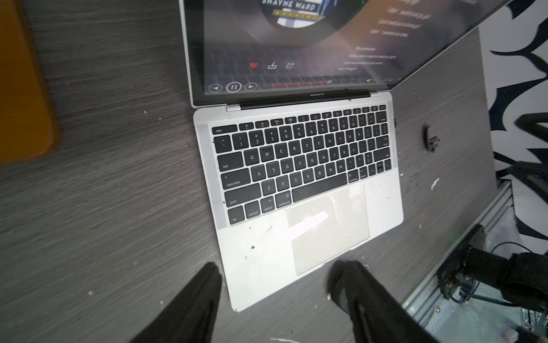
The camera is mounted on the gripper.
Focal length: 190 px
### Which gripper-frame move puts the fingers right at the laptop at (295, 68)?
[1] right: 16 mm, up: 82 mm, forward: 137 mm [2] right: 16 mm, down: 82 mm, forward: 137 mm
1

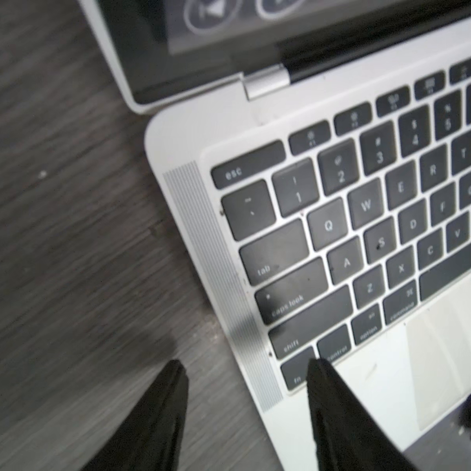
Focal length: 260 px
### Which gripper-frame move puts the fingers right at the laptop at (378, 146)?
[1] right: 53 mm, down: 68 mm, forward: 43 mm [2] left: 53 mm, down: 68 mm, forward: 43 mm [3] left: 53 mm, up: 68 mm, forward: 43 mm [4] right: 53 mm, up: 68 mm, forward: 43 mm
4

